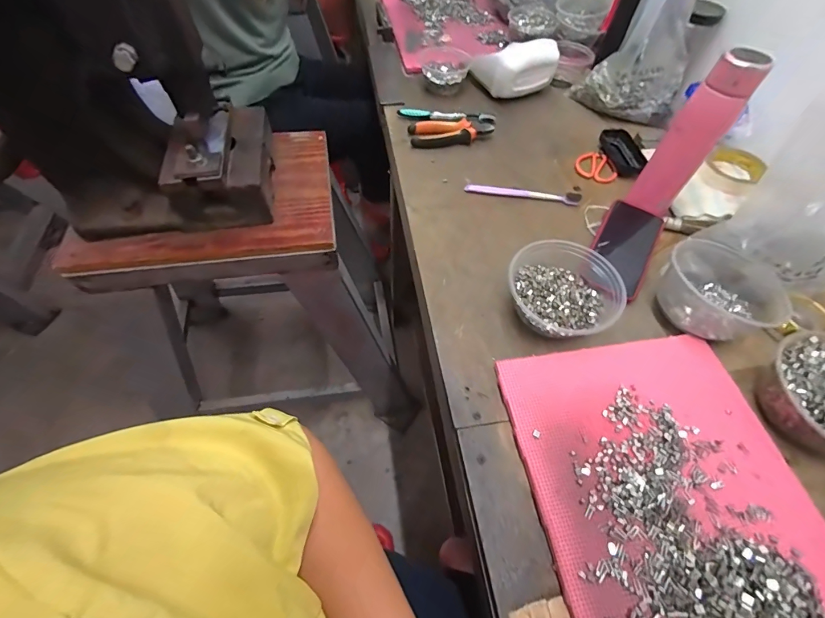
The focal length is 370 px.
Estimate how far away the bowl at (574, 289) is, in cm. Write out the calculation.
Opposite edges: (508, 288), (625, 288)
True size across the view ≈ 14.5 cm
Apparent size = 625 - 508 = 117 px
Distance = focal length × true size / apparent size = 370 × 14.5 / 117 = 45.9 cm
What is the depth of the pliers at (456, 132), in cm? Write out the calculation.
Opposite edges: (409, 136), (494, 127)
True size across the view ≈ 15.5 cm
Apparent size = √((494 - 409)² + (136 - 127)²) = 85 px
Distance = focal length × true size / apparent size = 370 × 15.5 / 85 = 67.5 cm
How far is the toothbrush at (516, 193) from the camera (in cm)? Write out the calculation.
Opposite edges: (463, 189), (581, 199)
True size across the view ≈ 19.1 cm
Apparent size = √((581 - 463)² + (199 - 189)²) = 118 px
Distance = focal length × true size / apparent size = 370 × 19.1 / 118 = 59.9 cm
